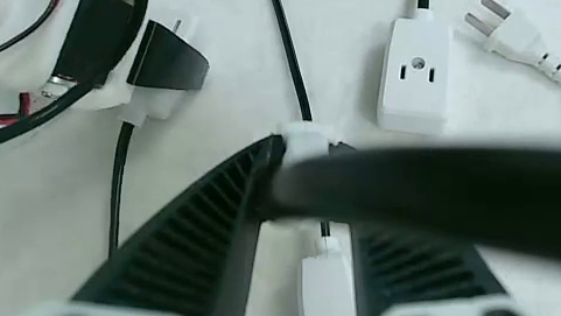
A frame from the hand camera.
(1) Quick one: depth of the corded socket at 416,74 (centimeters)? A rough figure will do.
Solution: I'd say 22 centimeters.
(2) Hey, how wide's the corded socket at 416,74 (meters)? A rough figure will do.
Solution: About 0.03 meters.
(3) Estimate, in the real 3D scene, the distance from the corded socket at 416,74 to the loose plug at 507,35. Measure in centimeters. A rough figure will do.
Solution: It comes to 4 centimeters.
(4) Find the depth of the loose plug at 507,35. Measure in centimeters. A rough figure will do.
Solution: Approximately 22 centimeters.
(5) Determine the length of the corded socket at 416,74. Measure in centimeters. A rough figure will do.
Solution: around 5 centimeters
